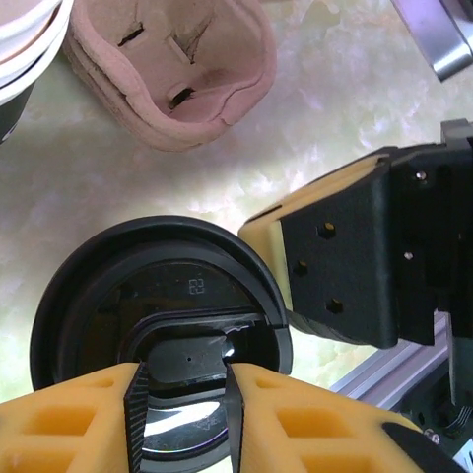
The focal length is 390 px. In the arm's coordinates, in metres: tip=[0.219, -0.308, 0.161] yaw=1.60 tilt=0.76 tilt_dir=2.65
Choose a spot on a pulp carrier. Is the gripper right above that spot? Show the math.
Pulp carrier: at (181, 69)
Going straight down, the gripper lands at: (144, 340)
Gap right in the image ≈ 0.051 m
Gap up in the image ≈ 0.153 m
Image right, in the arm's axes = (cos(yaw), sin(yaw)) = (cos(1.60), sin(1.60)) = (-0.029, 1.000)
Image up, in the arm's axes = (-sin(yaw), cos(yaw)) = (-1.000, -0.029)
Move = gap right × image right + gap up × image up = 0.051 × (-0.029, 1.000) + 0.153 × (-1.000, -0.029) = (-0.154, 0.047) m
Target = tip + move = (0.219, -0.308) + (-0.154, 0.047) = (0.065, -0.261) m
Distance to move = √((-0.154)² + 0.047²) = 0.161 m
Lined up (within 0.02 m)? 0.161 ≥ 0.02, so no
